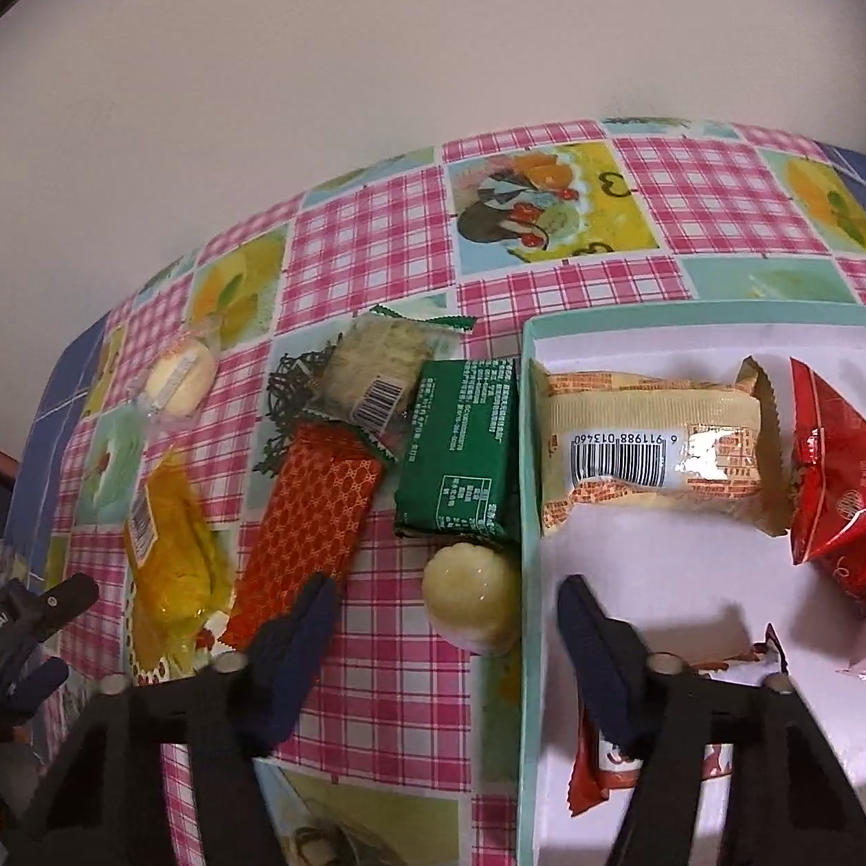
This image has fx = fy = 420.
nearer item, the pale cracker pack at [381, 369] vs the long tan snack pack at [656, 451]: The long tan snack pack.
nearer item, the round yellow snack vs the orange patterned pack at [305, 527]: The round yellow snack.
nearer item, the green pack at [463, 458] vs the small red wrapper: The small red wrapper.
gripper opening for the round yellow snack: 3 cm.
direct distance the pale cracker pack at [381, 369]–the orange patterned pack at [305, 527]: 8 cm.
